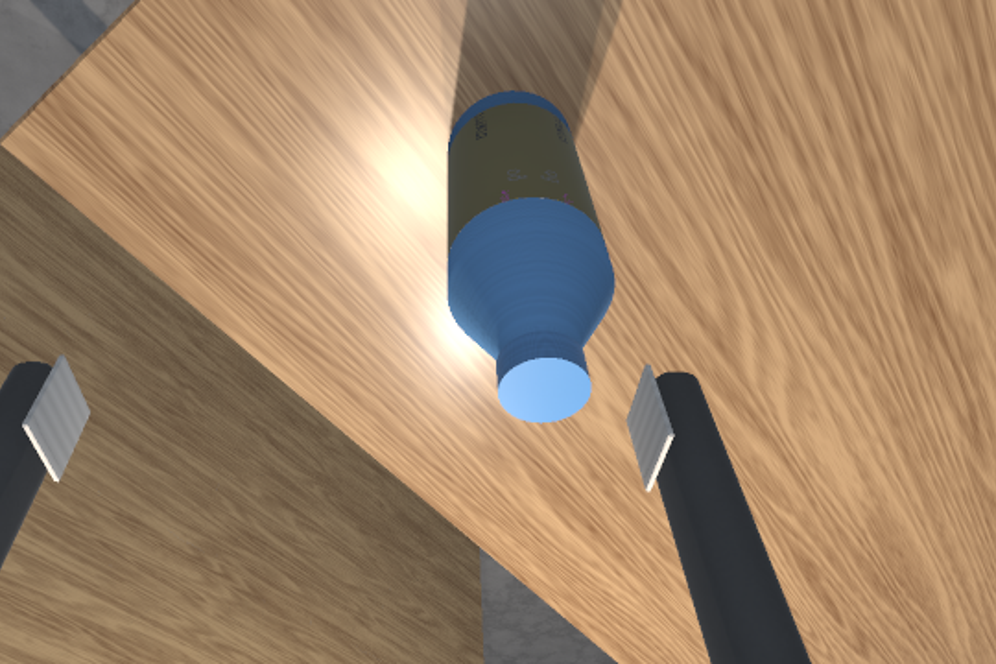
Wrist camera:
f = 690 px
Prompt: sideways move needed to align with the bottle?
Response: Best guess: 4.8 centimetres right.

Prompt: What side-to-side motion aligns the claw with the surface at column 677, row 327?
Response: From here, 17.2 centimetres right.

Prompt: How far forward of the tool tip is the surface at column 677, row 327, along the tool axis?
Response: It's 23.3 centimetres.

